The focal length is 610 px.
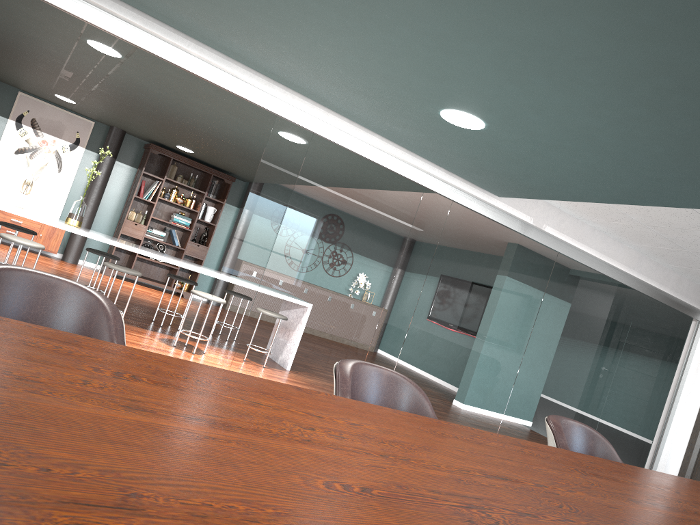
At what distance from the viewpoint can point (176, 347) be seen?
17.2 feet

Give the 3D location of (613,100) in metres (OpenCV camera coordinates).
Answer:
(1.04, -0.64, 2.39)

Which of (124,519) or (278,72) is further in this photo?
(278,72)

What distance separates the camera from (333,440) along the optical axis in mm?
1159

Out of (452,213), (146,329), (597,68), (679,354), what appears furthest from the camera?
(679,354)

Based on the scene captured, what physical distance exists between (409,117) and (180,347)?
3.01 m

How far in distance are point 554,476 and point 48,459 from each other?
1287 mm

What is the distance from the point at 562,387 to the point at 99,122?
713 centimetres

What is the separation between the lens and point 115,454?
739 mm

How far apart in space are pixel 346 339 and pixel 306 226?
0.88 meters

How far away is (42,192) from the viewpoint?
27.8 ft

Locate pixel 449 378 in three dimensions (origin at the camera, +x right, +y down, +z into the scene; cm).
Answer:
(80, 93, 488)

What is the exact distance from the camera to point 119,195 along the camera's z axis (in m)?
8.98

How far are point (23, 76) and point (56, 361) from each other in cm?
718

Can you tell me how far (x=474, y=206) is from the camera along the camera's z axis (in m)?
4.74

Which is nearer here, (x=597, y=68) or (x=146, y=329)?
(x=597, y=68)

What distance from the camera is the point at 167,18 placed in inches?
129

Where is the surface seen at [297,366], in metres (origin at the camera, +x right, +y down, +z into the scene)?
(-0.37, 0.72, 4.20)

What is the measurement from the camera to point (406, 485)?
1032 mm

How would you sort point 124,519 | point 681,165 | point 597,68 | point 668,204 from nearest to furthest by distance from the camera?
point 124,519
point 597,68
point 681,165
point 668,204

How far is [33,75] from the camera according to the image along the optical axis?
6.66m

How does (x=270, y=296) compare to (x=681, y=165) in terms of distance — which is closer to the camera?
(x=681, y=165)

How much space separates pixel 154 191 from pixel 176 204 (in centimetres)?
37
